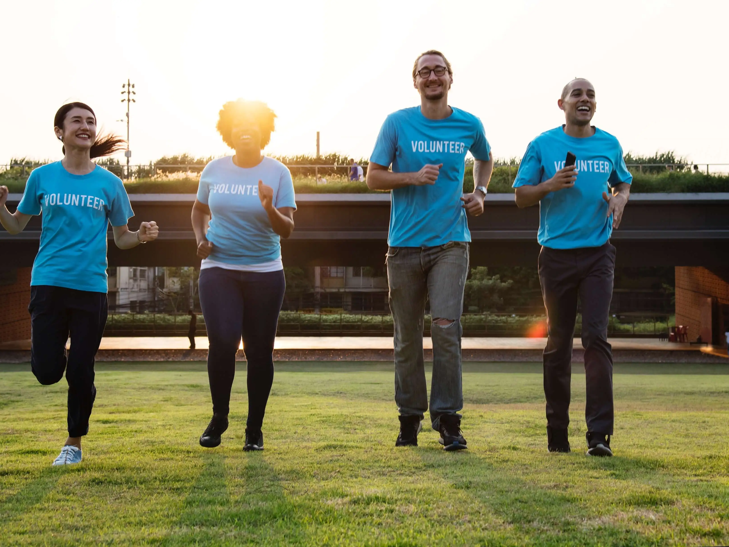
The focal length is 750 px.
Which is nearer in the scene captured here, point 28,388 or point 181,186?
point 28,388

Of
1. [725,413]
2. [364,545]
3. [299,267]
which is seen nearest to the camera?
[364,545]

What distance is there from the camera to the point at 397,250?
4669 millimetres

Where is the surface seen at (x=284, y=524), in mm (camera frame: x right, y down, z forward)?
(-277, 873, 2583)

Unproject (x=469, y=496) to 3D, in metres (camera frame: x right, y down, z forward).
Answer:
(0.42, 0.90, 3.02)

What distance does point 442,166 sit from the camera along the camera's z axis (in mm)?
4605

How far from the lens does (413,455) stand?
13.2 ft

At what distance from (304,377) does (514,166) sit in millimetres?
15081

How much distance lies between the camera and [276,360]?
23251mm

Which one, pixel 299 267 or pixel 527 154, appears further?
pixel 299 267

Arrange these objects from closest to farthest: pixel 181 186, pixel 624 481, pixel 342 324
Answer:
pixel 624 481
pixel 181 186
pixel 342 324

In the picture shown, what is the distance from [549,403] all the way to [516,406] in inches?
232

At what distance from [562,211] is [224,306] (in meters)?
2.13

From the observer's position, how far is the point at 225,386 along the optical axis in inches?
182

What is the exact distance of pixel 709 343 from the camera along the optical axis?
33491 millimetres

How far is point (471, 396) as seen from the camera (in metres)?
12.3

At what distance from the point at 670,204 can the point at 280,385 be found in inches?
640

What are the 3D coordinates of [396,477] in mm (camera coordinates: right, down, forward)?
(146, 932, 3419)

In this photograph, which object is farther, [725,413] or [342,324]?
[342,324]

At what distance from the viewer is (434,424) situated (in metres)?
4.56

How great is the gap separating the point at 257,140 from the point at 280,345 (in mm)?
25954

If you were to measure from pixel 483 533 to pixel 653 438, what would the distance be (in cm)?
330

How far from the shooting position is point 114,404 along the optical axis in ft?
30.3
